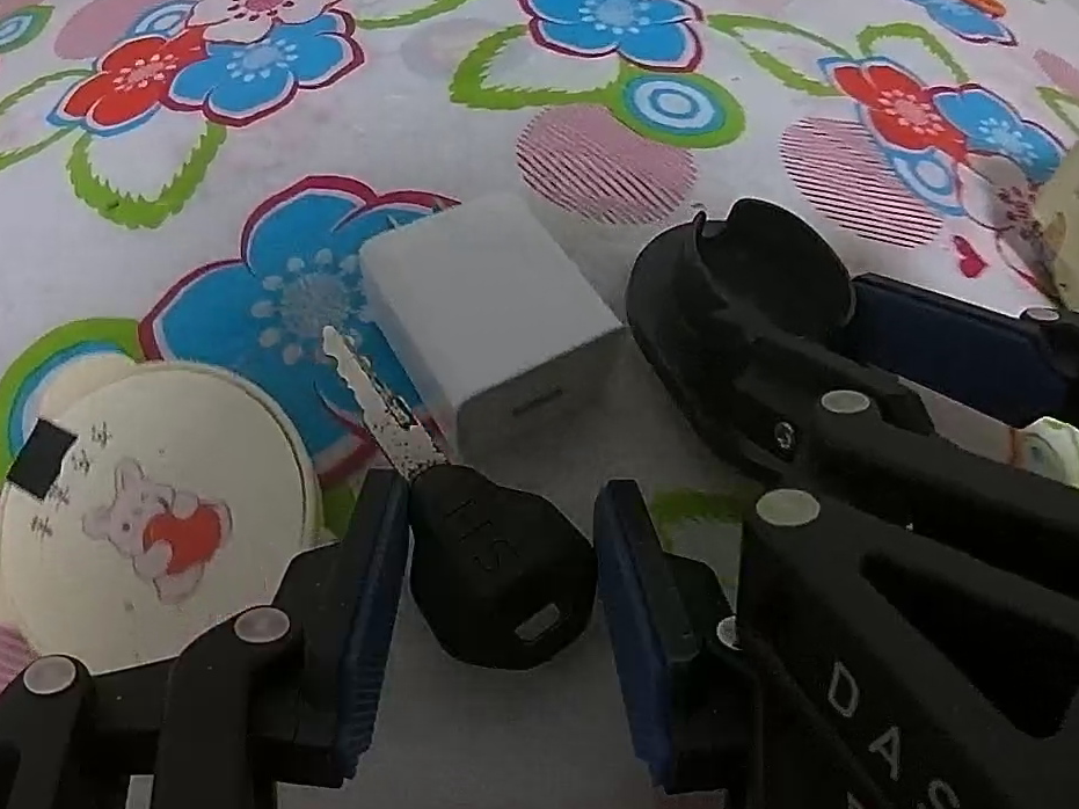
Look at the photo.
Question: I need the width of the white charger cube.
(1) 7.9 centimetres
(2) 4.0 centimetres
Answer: 2

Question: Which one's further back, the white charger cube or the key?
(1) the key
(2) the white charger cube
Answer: 2

